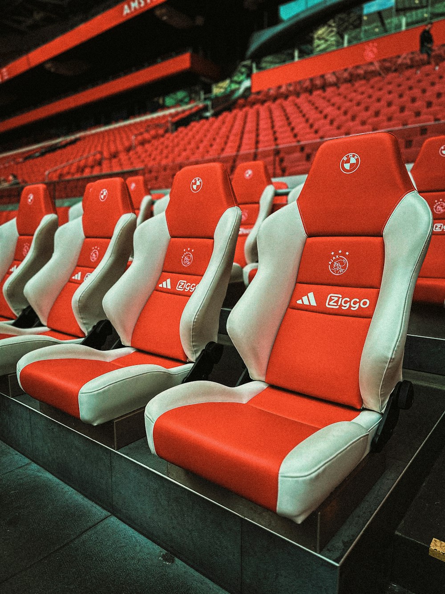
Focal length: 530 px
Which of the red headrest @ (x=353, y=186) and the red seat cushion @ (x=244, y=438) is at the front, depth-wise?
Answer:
The red seat cushion is closer.
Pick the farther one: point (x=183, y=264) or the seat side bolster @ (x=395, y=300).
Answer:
Point (x=183, y=264) is further away.
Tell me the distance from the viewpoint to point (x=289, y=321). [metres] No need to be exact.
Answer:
Depth: 1.5 m.
